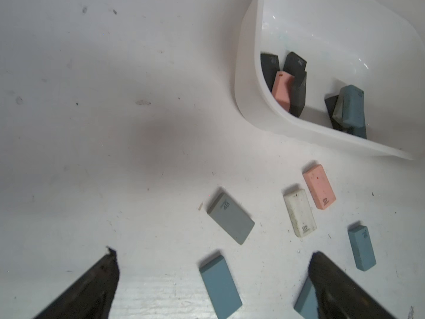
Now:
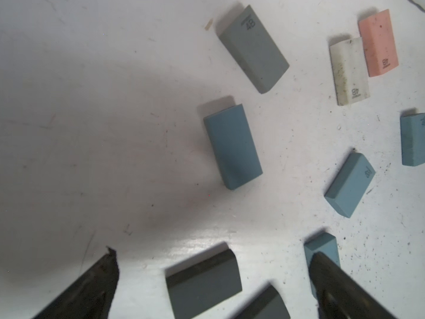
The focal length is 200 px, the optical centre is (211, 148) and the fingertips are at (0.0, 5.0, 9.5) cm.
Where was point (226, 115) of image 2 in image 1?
[214, 269]
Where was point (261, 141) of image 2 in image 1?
[240, 275]
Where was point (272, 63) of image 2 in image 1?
[243, 226]
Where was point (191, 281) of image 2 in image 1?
out of view
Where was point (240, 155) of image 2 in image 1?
[225, 294]
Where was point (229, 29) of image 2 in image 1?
[213, 210]
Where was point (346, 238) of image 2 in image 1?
out of view
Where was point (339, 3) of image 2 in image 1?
[287, 165]
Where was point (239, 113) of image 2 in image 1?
[222, 264]
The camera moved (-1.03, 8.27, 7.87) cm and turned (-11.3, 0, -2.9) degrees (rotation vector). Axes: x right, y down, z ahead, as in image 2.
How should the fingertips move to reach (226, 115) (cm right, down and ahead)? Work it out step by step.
Same point in image 1: (214, 269)
Lens distortion: small, but non-square pixels can throw off triangulation
Estimated depth ~ 11.8 cm
Right of the camera = (x - centre x) * depth / focal length = (226 - 211) * 11.8 / 200 = 0.9 cm
Down from the camera = (y - centre y) * depth / focal length = (115 - 148) * 11.8 / 200 = -1.9 cm
Offset = (right, down, depth) - fingertips = (0.9, -1.9, 11.8) - (0.0, 5.0, 9.5) = (0.9, -6.9, 2.3) cm
Would closing now pinch that exact spot? no
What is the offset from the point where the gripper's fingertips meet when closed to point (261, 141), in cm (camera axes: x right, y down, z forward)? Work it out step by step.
Same point in image 1: (240, 275)
Lens distortion: small, but non-square pixels can throw off triangulation
Estimated depth ~ 13.8 cm
Right of the camera = (x - centre x) * depth / focal length = (261 - 211) * 13.8 / 200 = 3.5 cm
Down from the camera = (y - centre y) * depth / focal length = (141 - 148) * 13.8 / 200 = -0.5 cm
Offset = (right, down, depth) - fingertips = (3.5, -0.5, 13.8) - (0.0, 5.0, 9.5) = (3.5, -5.5, 4.3) cm
Would closing now pinch that exact spot? no
